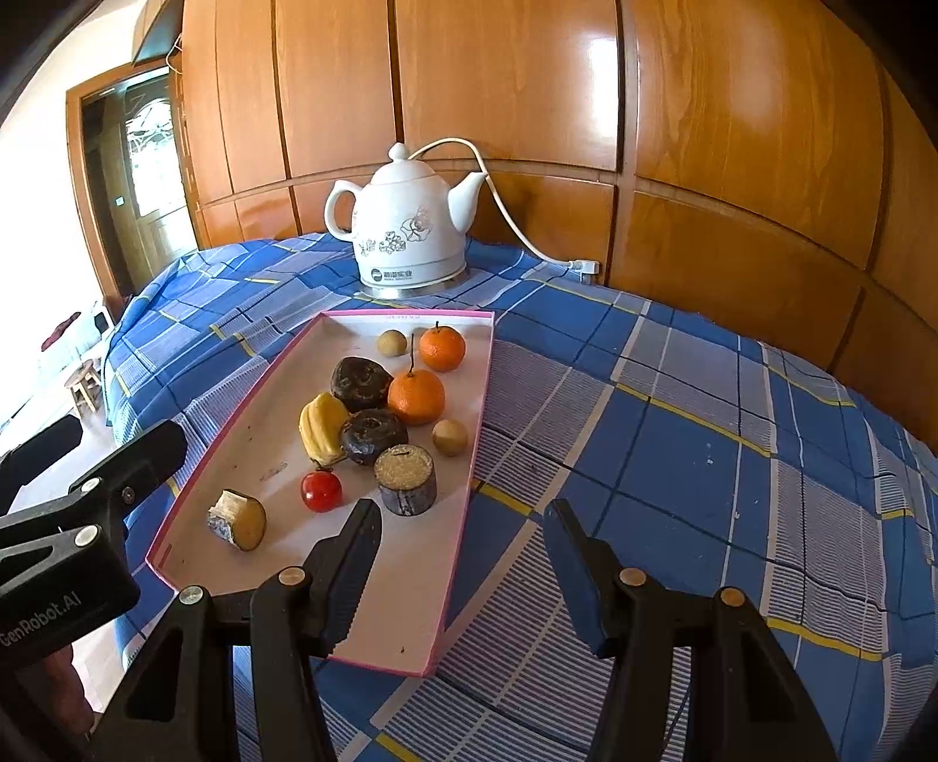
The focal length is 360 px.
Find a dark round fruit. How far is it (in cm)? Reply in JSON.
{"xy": [369, 432], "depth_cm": 22.1}
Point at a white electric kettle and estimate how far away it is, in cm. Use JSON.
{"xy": [411, 223], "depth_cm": 37.4}
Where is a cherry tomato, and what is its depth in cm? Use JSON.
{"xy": [320, 487], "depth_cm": 19.8}
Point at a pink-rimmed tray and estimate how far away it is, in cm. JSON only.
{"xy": [258, 456], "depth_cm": 24.4}
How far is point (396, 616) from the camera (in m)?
0.16
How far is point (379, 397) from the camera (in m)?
0.26
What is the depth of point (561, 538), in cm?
9.6
